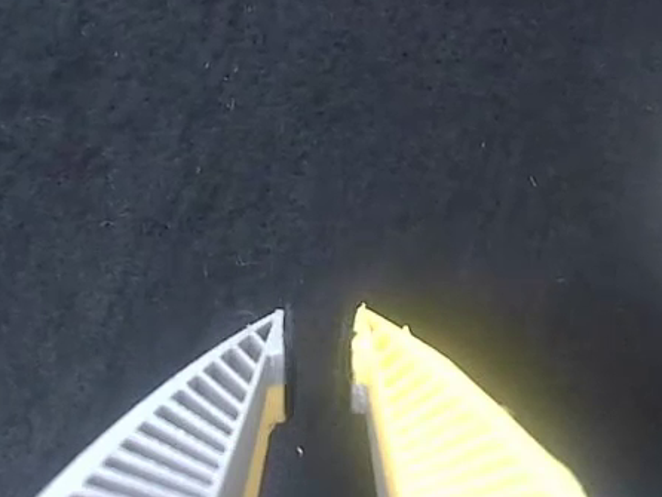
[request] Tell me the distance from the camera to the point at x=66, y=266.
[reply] 16.2 cm.
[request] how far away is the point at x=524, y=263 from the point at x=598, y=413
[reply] 4.1 cm.
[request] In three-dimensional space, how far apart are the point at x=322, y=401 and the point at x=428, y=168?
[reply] 6.6 cm.
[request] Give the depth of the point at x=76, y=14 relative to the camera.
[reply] 17.5 cm.
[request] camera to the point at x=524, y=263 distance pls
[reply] 17.4 cm.
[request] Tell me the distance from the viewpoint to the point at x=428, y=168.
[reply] 17.7 cm.
